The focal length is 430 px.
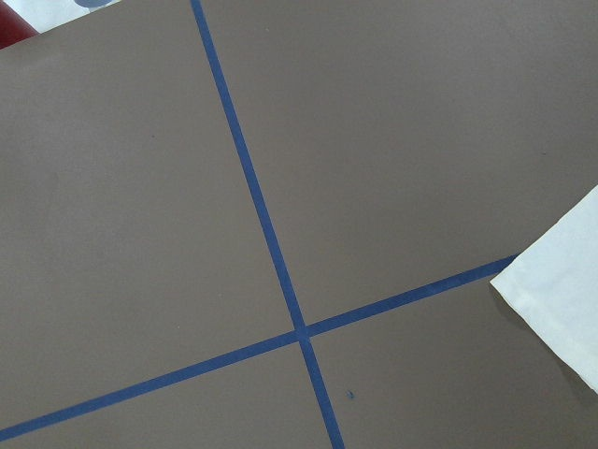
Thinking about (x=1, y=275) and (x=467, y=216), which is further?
(x=1, y=275)

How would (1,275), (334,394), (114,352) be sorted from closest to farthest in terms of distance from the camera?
(334,394)
(114,352)
(1,275)

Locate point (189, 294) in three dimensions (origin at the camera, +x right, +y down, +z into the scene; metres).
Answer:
(-0.102, 0.062, 0.404)

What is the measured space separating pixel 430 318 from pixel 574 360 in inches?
4.60

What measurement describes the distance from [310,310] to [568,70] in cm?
32.5

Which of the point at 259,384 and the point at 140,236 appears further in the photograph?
the point at 140,236

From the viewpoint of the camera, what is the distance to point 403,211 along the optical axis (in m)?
0.395

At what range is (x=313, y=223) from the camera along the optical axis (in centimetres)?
40.3

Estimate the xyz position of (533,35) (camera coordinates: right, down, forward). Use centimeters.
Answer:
(22.3, -18.3, 41.2)

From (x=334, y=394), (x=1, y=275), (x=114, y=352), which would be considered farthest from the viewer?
(x=1, y=275)

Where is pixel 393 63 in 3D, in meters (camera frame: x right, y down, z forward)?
(0.092, -0.160, 0.424)

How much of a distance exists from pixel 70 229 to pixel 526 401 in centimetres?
44.3

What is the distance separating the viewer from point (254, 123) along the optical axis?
429 millimetres

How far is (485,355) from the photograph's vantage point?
1.192 ft

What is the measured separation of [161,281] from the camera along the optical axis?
0.410 metres

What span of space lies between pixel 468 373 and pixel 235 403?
0.200 meters

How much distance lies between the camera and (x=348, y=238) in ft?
1.300

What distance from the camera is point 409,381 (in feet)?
1.204

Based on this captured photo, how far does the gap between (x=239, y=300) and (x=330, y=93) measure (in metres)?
0.218

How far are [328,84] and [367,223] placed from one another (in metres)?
0.144

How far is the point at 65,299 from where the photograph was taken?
0.418 metres

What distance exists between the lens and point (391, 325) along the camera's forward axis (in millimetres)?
377
